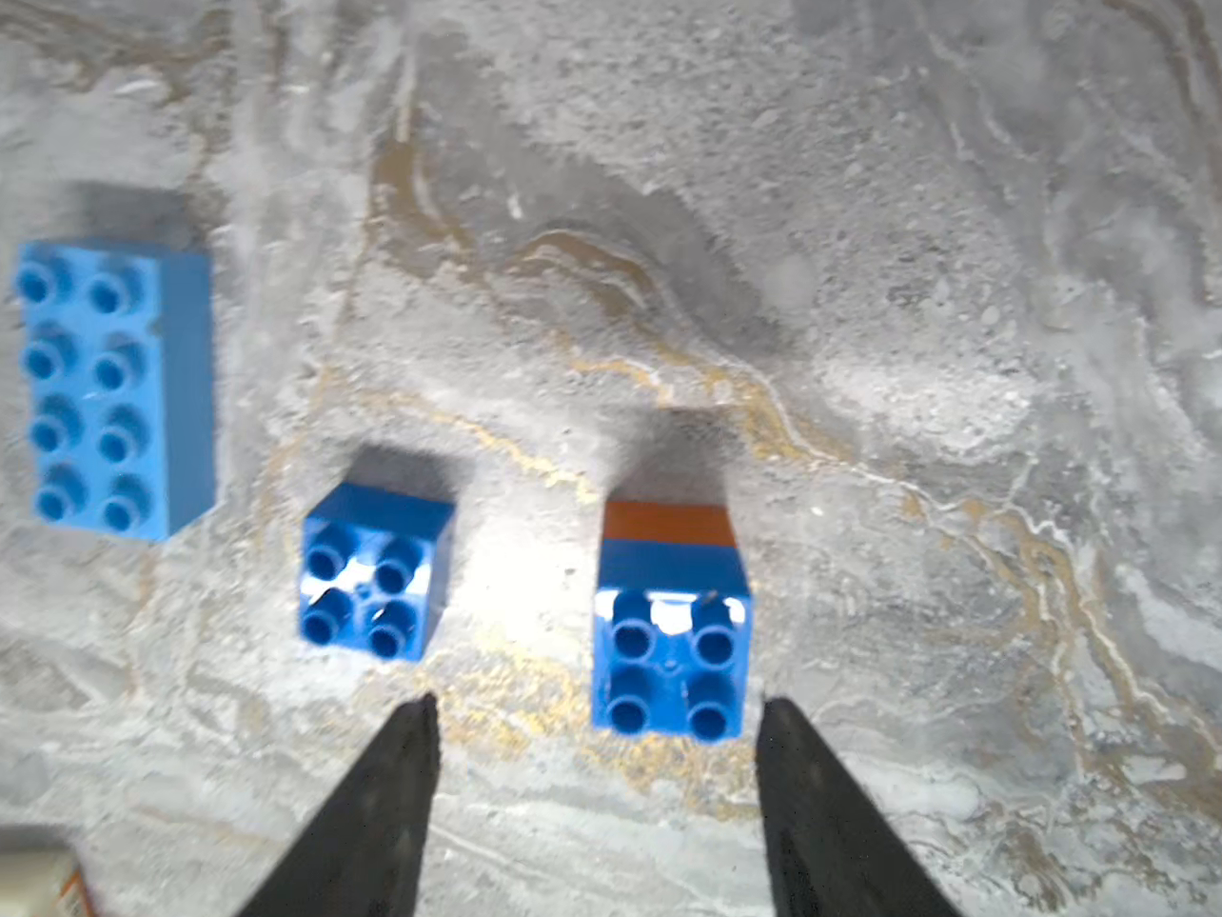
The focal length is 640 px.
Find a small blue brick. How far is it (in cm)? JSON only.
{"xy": [374, 574], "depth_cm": 14.7}
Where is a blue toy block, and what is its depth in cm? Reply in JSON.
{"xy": [670, 657], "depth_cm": 12.9}
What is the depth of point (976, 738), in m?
0.17
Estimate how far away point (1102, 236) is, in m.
0.14
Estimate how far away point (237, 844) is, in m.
0.20
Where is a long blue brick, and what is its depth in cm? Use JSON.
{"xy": [113, 391], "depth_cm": 14.1}
